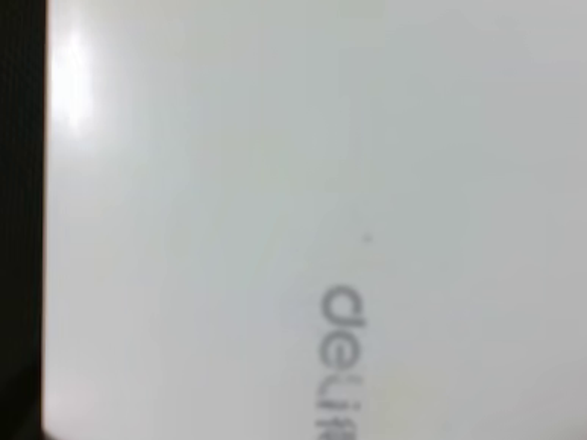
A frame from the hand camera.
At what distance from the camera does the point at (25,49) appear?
197 millimeters

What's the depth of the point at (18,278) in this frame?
206 millimeters

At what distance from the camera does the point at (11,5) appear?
196 millimeters

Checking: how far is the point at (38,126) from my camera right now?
200 millimeters

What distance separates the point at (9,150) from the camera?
201 millimeters

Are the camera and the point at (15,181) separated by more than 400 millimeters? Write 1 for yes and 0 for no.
0

